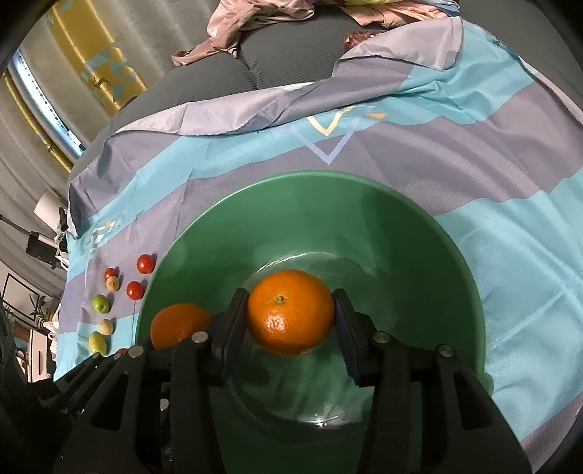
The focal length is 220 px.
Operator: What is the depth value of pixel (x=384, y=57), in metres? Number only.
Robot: 0.288
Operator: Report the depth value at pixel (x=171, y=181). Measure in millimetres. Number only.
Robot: 392
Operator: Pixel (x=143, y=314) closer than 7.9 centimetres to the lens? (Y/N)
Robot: N
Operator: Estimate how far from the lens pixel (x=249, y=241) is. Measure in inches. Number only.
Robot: 7.1
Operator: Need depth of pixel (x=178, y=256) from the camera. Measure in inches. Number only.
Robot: 6.2
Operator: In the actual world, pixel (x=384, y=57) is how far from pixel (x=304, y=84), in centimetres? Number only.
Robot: 16.8
